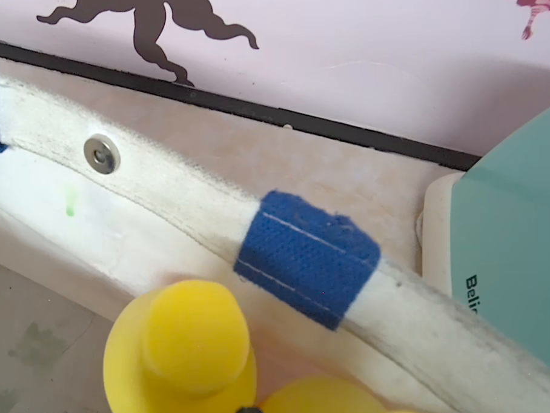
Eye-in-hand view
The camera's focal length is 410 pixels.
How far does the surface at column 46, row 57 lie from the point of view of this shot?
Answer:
44.5 centimetres
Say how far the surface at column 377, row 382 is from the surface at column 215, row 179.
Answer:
8.6 centimetres
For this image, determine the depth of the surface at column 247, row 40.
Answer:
44.8 centimetres
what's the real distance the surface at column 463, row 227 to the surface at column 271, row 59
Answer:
23.8 centimetres
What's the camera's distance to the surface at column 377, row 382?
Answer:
15.6 centimetres
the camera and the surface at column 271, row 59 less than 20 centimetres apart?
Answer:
no
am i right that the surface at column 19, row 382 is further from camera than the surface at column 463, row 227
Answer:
no
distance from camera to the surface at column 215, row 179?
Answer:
13.7 centimetres
